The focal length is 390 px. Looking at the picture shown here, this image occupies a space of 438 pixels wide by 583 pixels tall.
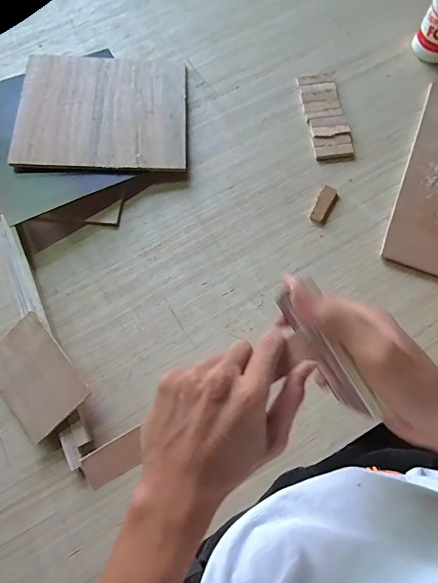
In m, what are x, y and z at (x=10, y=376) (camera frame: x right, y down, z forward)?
(-0.305, 0.125, 0.563)

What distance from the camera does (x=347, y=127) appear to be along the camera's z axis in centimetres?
69.3

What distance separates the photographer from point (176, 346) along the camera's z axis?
0.59 m

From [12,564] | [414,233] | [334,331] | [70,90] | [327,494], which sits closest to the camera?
[334,331]

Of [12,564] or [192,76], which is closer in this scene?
[12,564]

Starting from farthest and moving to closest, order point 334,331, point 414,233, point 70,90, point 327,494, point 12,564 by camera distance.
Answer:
point 70,90 > point 414,233 > point 12,564 > point 327,494 > point 334,331

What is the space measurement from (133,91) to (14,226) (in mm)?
329

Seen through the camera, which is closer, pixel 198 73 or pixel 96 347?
pixel 96 347

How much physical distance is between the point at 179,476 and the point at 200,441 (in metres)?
0.03

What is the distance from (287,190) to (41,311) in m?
0.45

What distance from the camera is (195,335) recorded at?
0.59m

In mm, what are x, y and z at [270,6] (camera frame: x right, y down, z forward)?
(110, -614, 826)

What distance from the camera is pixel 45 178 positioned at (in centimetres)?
63.7

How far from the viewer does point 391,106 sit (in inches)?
28.25

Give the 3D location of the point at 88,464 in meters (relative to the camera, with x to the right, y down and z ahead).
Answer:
(-0.100, 0.132, 0.295)

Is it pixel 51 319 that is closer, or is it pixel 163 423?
pixel 163 423

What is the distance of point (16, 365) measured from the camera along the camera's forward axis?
56.4cm

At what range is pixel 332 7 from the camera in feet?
2.66

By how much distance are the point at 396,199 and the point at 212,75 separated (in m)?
0.42

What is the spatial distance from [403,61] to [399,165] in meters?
0.24

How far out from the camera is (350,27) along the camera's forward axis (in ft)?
2.55

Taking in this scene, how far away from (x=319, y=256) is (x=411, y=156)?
0.25 meters

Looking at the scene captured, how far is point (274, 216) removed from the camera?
65.2cm
